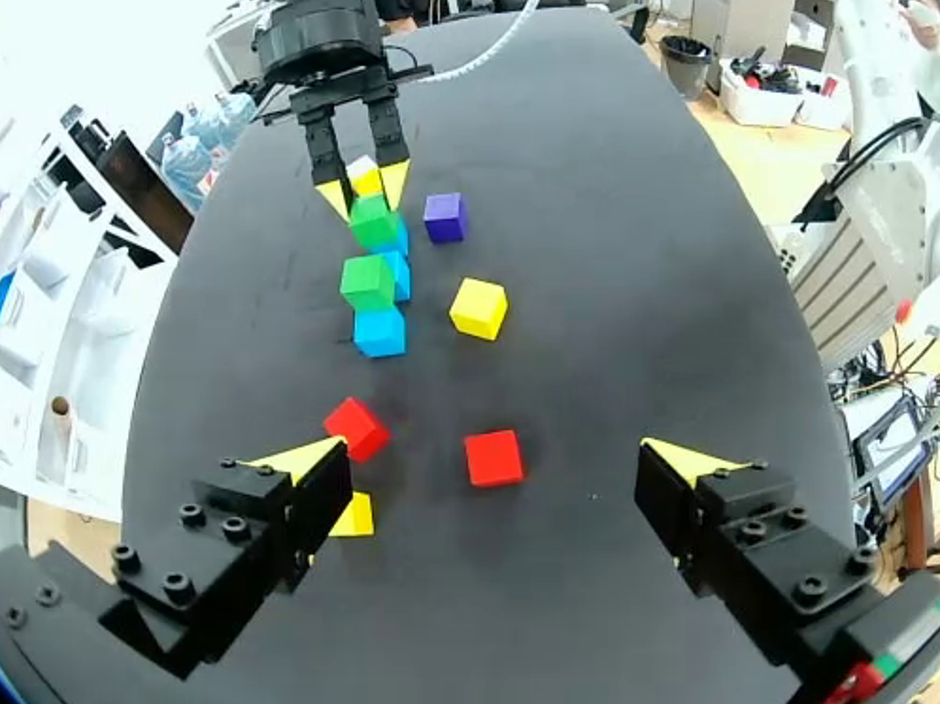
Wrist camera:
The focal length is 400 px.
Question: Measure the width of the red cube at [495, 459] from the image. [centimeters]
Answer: 3.2 cm

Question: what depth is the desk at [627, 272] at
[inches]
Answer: 12.2 in

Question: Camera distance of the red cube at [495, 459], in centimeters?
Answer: 22.3 cm

